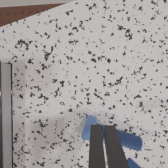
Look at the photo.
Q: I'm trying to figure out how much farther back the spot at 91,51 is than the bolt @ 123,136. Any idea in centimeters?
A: about 2.6 centimeters
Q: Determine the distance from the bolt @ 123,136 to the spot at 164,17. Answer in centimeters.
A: about 17.6 centimeters
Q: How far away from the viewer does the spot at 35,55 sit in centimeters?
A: about 15.9 centimeters
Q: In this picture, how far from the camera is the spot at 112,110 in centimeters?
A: about 14.8 centimeters
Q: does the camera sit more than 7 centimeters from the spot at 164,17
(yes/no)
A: yes
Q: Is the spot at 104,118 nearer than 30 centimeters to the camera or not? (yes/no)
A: yes
